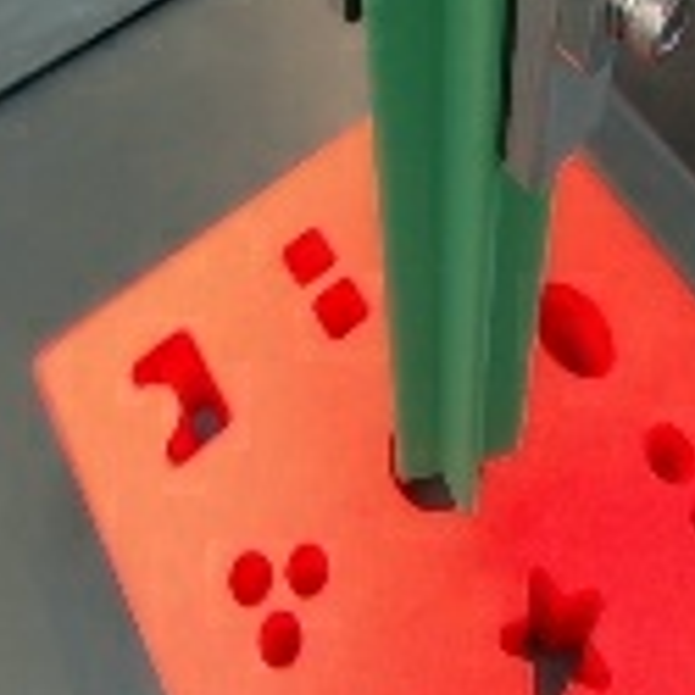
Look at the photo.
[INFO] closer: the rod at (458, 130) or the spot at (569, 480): The rod at (458, 130).
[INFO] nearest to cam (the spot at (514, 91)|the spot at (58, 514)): The spot at (514, 91).
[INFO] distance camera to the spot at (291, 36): 496 mm.
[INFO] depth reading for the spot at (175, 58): 496 mm.
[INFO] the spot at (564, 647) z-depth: 331 mm.
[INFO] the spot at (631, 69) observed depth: 449 mm.
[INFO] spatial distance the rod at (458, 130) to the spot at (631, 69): 343 mm.
